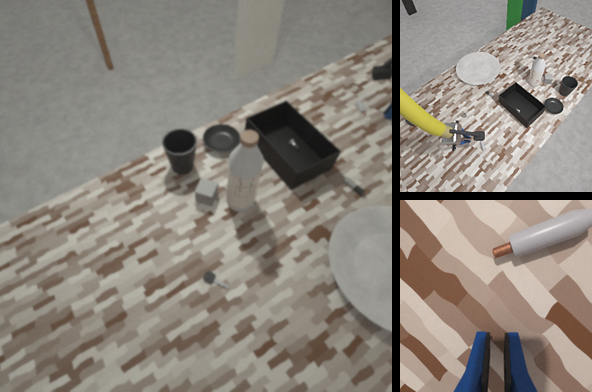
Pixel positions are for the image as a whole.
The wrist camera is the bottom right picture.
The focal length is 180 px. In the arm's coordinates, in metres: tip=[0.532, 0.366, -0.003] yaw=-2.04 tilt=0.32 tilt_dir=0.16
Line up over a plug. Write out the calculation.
Plug: pixel (547, 233)
Where the gripper would land: (499, 339)
Error right in the picture ≈ 0.024 m
Error up in the picture ≈ 0.064 m
Picture right, in the arm's axes = (cos(yaw), sin(yaw)) = (cos(-2.04), sin(-2.04)) = (-0.452, -0.892)
Picture up, in the arm's axes = (-sin(yaw), cos(yaw)) = (0.892, -0.452)
Move = error right × picture right + error up × picture up = 0.024 × (-0.452, -0.892) + 0.064 × (0.892, -0.452) = (0.046, -0.050) m
Goal = tip + move = (0.532, 0.366) + (0.046, -0.050) = (0.578, 0.316) m
Distance to move = √(0.046² + (-0.050)²) = 0.068 m
Lined up before moving (within 0.02 m)? 0.068 ≥ 0.02, so no
